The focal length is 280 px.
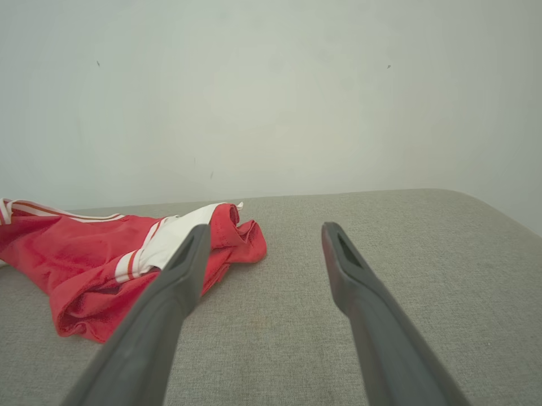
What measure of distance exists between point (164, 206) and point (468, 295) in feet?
1.484

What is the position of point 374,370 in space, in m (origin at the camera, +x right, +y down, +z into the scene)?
(0.025, 0.040, 0.061)

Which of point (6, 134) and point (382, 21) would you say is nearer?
point (382, 21)

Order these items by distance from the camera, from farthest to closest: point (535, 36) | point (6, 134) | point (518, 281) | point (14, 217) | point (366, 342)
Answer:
point (6, 134) > point (535, 36) > point (14, 217) > point (518, 281) > point (366, 342)

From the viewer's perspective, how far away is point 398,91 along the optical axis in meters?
0.568

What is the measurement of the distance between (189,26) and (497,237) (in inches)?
24.01

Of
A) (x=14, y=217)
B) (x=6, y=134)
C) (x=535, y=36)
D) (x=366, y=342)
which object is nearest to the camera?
(x=366, y=342)

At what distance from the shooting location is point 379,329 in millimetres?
66

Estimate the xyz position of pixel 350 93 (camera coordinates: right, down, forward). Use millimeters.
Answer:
(162, -222, 572)

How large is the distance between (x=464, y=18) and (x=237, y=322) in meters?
0.662

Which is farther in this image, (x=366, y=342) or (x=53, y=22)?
(x=53, y=22)

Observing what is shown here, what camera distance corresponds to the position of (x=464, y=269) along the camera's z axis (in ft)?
0.899

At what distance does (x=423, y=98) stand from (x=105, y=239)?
0.618m

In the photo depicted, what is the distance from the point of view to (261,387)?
0.600ft

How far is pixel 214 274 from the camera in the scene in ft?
0.841

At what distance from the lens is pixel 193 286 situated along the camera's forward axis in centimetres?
8.3

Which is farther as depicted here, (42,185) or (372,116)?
(42,185)

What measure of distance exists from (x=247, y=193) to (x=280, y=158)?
11.4 centimetres

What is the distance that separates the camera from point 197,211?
28.9 centimetres

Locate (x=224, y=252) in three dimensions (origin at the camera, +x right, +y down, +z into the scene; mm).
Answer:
(-45, 48, 265)

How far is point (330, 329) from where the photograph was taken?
0.218 metres

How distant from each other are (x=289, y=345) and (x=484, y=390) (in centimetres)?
13.8

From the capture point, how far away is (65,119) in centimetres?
59.9
